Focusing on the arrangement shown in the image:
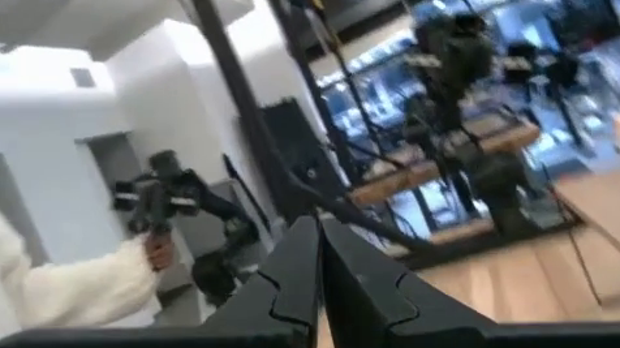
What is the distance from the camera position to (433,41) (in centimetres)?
63.2

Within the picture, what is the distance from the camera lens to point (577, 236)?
26.26 inches

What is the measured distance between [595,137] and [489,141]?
2580 millimetres

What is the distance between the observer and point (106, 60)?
14.182 ft

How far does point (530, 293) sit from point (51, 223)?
12.067ft

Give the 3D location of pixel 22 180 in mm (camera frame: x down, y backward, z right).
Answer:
(52, -3253, -2303)

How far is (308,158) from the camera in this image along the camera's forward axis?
2.391 m

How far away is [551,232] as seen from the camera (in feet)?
2.319

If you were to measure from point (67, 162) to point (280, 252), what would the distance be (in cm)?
415.1

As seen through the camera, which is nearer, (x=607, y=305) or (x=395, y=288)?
(x=395, y=288)

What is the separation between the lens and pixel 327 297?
0.097 meters

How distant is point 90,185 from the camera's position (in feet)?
12.304

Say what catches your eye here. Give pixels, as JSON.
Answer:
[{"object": "white sleeve", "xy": [85, 290]}]

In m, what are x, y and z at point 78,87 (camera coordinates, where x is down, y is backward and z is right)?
(-0.835, -3.960, -2.248)

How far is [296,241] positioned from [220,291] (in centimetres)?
91.9

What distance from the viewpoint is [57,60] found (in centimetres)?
385.9

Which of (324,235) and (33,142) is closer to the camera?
(324,235)

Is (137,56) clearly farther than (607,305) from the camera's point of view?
Yes
